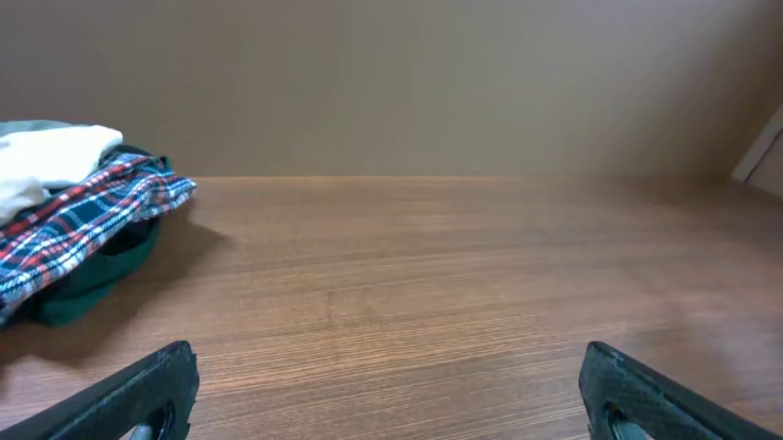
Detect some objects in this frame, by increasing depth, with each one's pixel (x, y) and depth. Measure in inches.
plaid cloth: [44, 243]; 11.0 in
dark green cloth: [71, 296]; 12.4 in
white cloth: [58, 158]; 13.3 in

